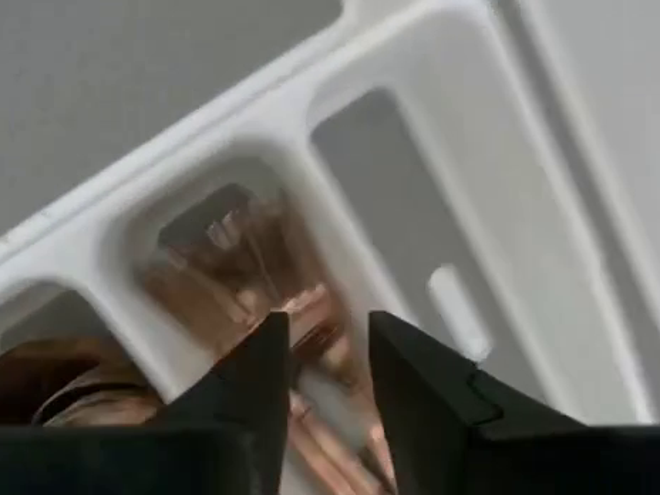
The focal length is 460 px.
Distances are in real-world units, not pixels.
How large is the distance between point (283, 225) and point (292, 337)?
1.49 inches

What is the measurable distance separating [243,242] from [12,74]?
3.36 inches

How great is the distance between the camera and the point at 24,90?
0.130m

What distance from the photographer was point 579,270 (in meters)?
0.200

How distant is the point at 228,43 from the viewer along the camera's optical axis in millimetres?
146

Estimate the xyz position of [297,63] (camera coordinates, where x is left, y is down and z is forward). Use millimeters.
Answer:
(11, -60, 150)

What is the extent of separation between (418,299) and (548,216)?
2.50 inches

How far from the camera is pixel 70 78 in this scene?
5.24 inches

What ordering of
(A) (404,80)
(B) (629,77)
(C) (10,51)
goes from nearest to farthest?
1. (C) (10,51)
2. (A) (404,80)
3. (B) (629,77)

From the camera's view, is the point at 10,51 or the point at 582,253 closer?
the point at 10,51

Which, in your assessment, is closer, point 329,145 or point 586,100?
point 329,145

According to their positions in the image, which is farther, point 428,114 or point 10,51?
point 428,114

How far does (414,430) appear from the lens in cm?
7.6

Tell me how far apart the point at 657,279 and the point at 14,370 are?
25.8 centimetres

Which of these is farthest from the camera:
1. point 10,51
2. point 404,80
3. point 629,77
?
point 629,77

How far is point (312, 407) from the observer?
0.533 feet

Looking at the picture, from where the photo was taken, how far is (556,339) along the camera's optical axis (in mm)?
200

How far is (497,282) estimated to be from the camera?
0.616 feet

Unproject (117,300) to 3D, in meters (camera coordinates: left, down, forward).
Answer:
(0.065, 0.016, 0.135)

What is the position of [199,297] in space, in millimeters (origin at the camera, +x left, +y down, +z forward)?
(42, 16, 145)

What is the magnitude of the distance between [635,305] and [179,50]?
0.213 metres

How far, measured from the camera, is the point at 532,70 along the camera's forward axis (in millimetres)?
182

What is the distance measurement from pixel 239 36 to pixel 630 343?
20.7 cm
